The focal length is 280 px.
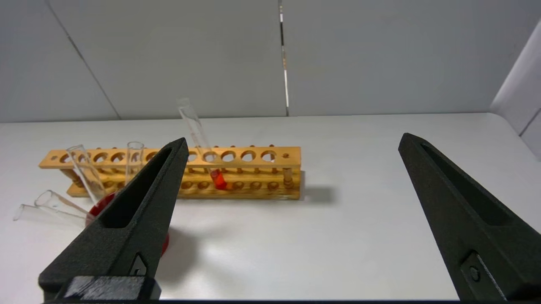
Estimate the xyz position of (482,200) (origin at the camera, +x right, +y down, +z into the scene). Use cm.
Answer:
(6.7, 1.4, 8.6)

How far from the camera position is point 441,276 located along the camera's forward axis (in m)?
0.341

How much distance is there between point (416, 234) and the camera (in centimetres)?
38.3

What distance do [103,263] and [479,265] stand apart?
3.90 inches

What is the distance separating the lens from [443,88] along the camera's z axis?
51.7cm

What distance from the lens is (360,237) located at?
1.275 feet

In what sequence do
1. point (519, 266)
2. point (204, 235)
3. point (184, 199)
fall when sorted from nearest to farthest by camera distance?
point (519, 266), point (204, 235), point (184, 199)

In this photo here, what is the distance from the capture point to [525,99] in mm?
472

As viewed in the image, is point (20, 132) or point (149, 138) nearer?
point (149, 138)

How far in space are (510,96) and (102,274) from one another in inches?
26.23

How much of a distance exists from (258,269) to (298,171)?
17.2 cm

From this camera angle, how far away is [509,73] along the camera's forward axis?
19.08 inches

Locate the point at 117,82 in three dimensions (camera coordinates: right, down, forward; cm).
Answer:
(-32.6, -15.3, 57.3)

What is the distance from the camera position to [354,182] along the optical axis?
0.457 meters

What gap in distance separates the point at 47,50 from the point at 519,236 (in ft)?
2.362

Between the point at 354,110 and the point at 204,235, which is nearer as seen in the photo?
the point at 204,235

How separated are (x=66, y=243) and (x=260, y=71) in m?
0.433

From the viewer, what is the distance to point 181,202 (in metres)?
0.461

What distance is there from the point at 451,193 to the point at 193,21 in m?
0.489

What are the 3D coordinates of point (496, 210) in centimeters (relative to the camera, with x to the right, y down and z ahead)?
(6.8, 1.7, 8.2)

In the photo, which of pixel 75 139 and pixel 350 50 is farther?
pixel 75 139

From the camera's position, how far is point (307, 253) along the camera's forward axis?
0.379m

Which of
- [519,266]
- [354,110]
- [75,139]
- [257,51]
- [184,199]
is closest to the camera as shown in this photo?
[519,266]
